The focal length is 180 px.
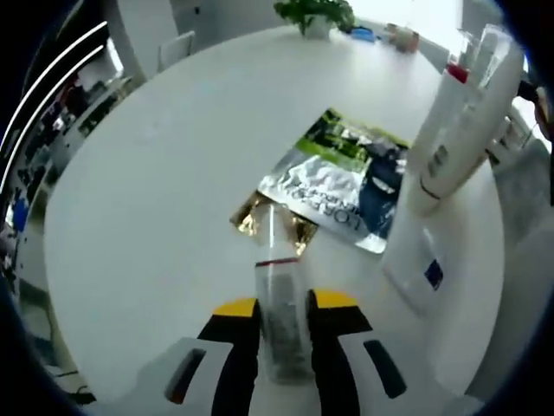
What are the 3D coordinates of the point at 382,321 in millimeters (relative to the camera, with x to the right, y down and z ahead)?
(77, 87, 104)

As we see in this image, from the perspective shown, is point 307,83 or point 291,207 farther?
point 307,83

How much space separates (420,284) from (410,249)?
0.03 metres

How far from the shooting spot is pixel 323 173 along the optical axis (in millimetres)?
167

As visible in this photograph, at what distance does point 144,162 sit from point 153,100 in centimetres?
28.9

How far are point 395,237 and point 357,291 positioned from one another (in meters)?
0.06

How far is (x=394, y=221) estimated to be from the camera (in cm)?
14.1

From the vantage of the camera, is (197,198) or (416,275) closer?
(416,275)

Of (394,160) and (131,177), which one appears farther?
(131,177)

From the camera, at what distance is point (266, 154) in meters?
0.19

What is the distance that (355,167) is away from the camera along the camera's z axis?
168 millimetres

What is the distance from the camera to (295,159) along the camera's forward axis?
0.18 meters

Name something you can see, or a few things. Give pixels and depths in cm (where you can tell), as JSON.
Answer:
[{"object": "gold sachet", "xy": [251, 224]}, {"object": "tall white tube", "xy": [459, 130]}, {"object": "clear bottle", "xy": [280, 325]}, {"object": "bench", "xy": [173, 173], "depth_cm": 19.0}, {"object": "foil pouch", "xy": [332, 185], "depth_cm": 16.0}]

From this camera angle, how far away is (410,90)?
27.5 centimetres

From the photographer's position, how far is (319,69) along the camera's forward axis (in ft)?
1.02

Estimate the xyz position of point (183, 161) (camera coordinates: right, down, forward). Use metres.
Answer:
(-0.120, -0.056, 0.198)

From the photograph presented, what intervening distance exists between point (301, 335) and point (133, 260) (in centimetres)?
17.6

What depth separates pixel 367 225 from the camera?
14.1cm
